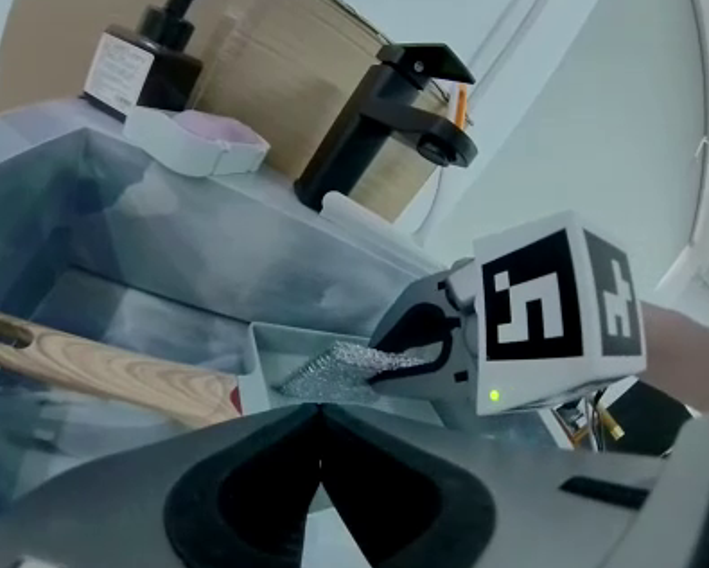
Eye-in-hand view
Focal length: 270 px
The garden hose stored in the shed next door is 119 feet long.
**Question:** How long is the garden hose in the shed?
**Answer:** The garden hose is 119 feet long.

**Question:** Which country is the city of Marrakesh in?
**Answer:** Marrakesh is in Morocco.

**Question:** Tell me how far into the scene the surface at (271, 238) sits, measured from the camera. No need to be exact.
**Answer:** 22 cm

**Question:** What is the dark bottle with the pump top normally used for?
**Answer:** It is normally used to dispense a liquid such as soap or lotion.

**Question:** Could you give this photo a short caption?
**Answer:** Robot grippers working over a grey basin

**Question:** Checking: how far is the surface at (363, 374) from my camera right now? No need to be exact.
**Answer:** 23 cm

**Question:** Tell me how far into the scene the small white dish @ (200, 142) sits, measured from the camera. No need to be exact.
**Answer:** 14 cm

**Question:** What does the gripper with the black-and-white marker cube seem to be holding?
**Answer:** A silvery, mesh-like scrubbing pad

